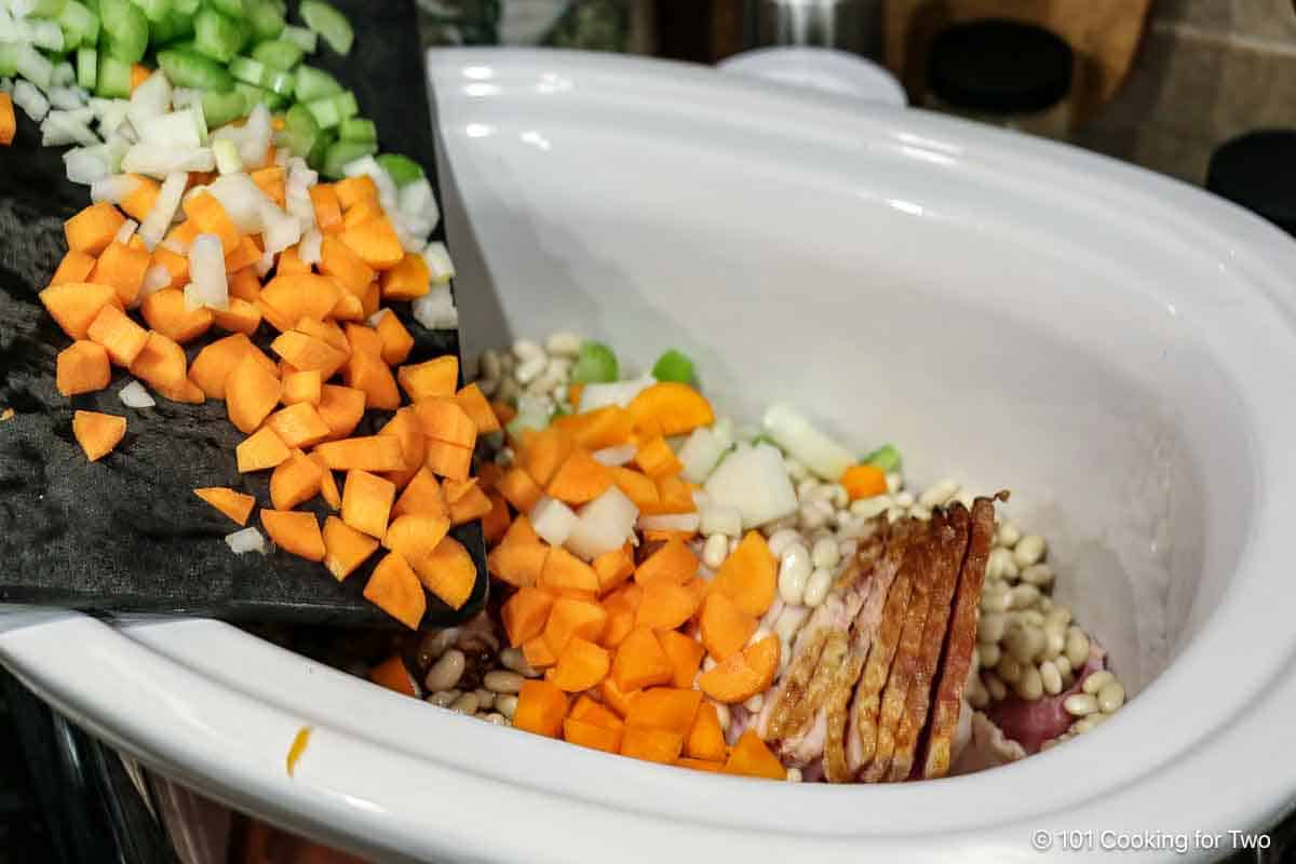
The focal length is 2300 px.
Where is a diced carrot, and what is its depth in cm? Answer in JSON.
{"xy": [670, 409], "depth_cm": 61.1}
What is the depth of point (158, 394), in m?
0.517
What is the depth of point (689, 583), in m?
0.561
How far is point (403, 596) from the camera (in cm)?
50.6
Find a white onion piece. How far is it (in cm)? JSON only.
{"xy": [754, 485], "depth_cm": 59.0}
